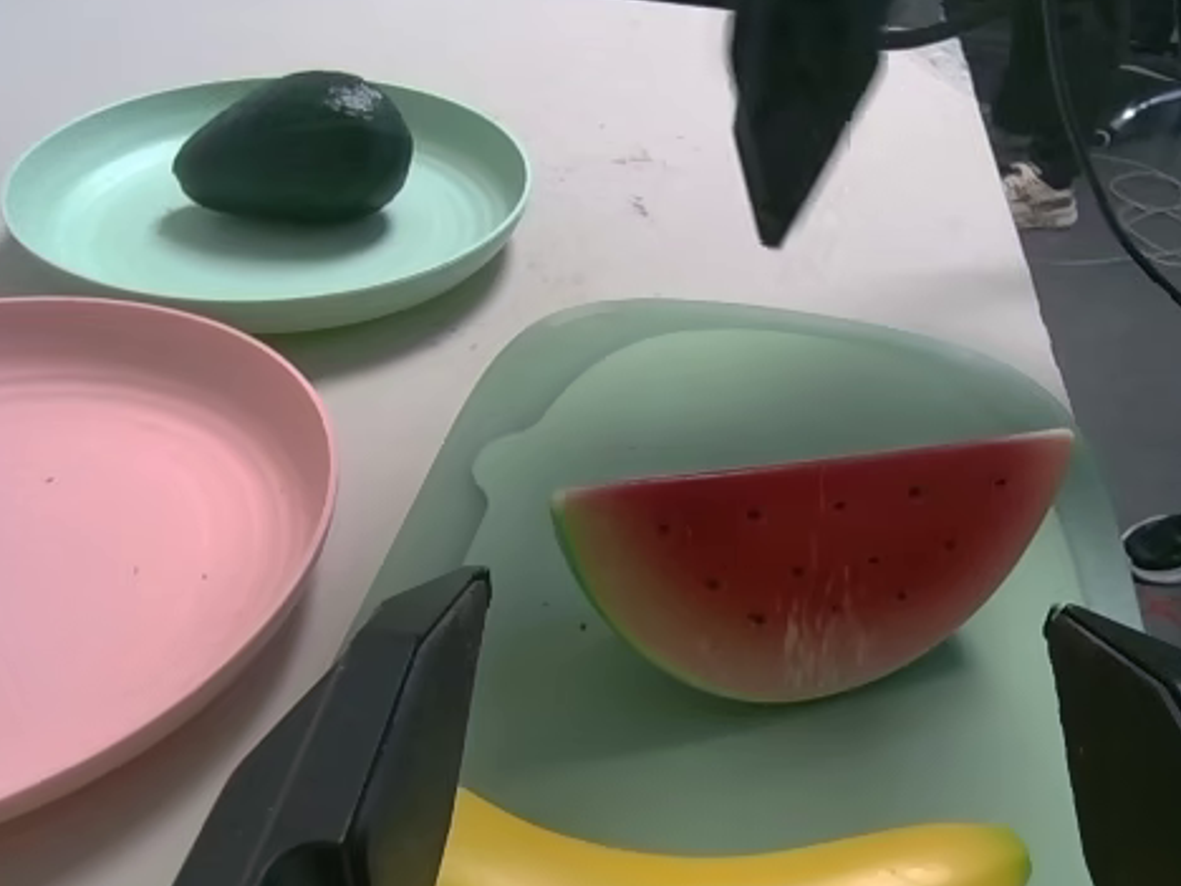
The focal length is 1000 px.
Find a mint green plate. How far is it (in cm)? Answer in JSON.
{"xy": [135, 236], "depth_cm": 37.3}
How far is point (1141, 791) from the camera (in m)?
0.101
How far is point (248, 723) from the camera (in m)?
0.232
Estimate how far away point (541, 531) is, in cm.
28.6
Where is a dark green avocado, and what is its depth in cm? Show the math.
Pixel: (296, 147)
Opposite edges: (292, 74), (292, 223)
Size in pixels = 223 - 74 = 149 px
Real size ≈ 5.2 cm
Distance = focal length × real size / size in pixels = 1000 × 5.2 / 149 = 34.9 cm
